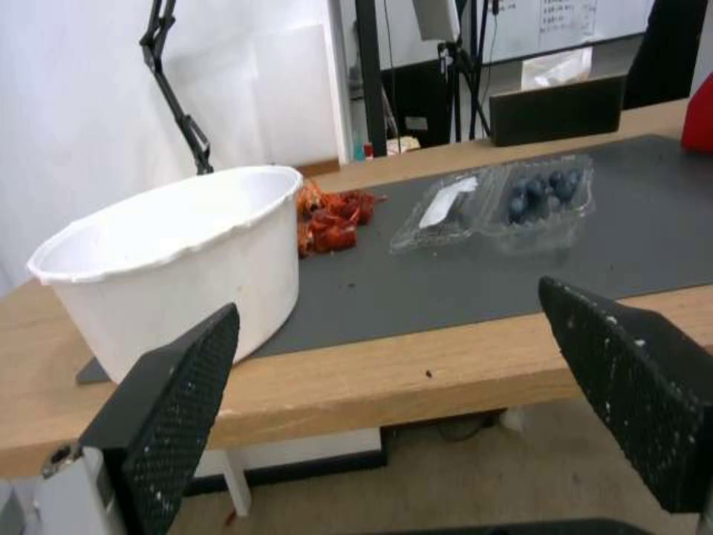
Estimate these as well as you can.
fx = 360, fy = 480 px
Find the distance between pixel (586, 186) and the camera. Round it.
45 centimetres

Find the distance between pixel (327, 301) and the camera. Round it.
36 centimetres

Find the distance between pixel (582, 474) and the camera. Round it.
103 centimetres

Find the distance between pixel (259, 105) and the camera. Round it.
81 centimetres

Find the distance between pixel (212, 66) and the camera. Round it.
80 centimetres

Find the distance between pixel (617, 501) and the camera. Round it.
96 centimetres

